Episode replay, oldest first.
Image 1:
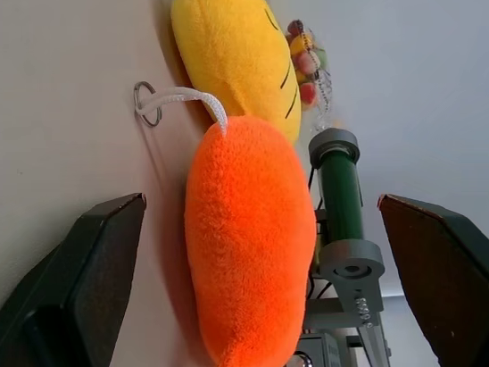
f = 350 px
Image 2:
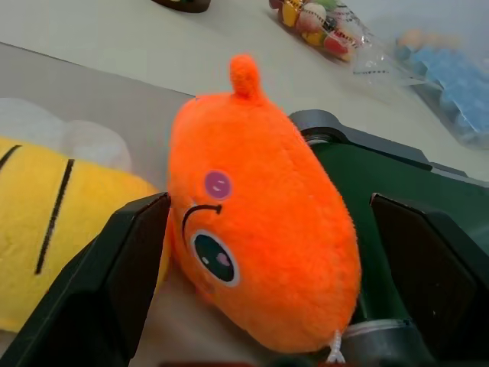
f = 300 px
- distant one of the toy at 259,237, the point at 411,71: The point at 411,71
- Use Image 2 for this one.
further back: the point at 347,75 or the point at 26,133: The point at 347,75
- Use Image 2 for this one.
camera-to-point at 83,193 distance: 10.2 cm
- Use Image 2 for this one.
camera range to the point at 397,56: 53.8 cm
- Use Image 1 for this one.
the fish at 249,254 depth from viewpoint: 11.9 cm
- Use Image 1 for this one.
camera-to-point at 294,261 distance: 12.6 cm
